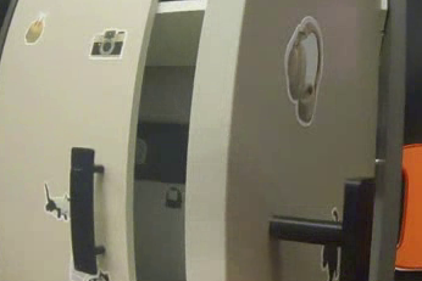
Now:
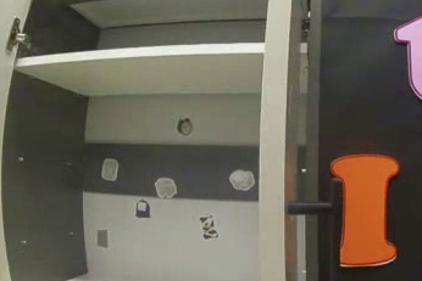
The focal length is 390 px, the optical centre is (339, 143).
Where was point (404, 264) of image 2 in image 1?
out of view
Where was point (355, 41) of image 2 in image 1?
out of view
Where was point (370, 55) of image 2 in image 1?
out of view
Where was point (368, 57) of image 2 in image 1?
out of view
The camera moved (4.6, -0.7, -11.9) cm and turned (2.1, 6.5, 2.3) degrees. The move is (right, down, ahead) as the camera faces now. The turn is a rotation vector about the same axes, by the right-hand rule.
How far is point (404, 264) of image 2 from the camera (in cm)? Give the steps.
In image 1: out of view, so can't triangulate
Depth by eye ≈ 96.0 cm
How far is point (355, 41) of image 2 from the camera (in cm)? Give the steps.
In image 1: out of view, so can't triangulate
Depth by eye ≈ 104.3 cm
